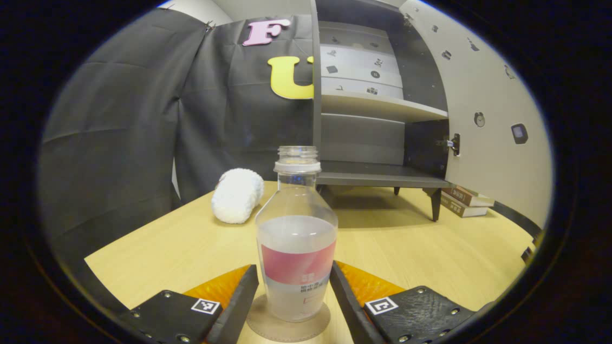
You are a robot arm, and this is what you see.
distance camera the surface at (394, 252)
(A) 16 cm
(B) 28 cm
B
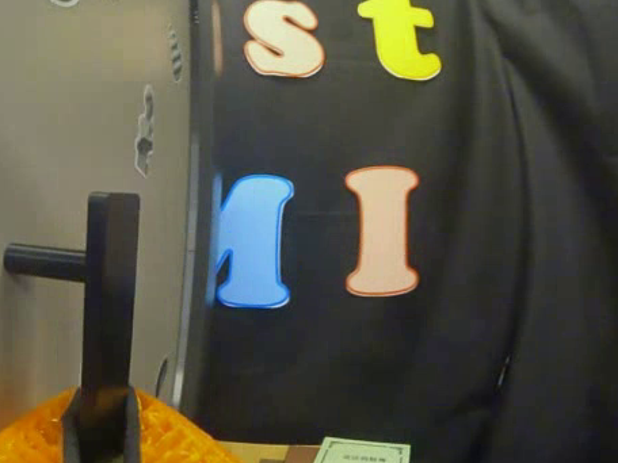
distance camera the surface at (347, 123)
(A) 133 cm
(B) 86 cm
B
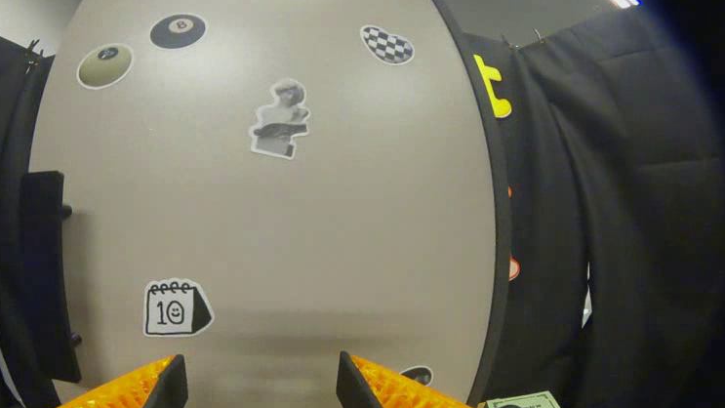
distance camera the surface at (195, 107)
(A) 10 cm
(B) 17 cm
B
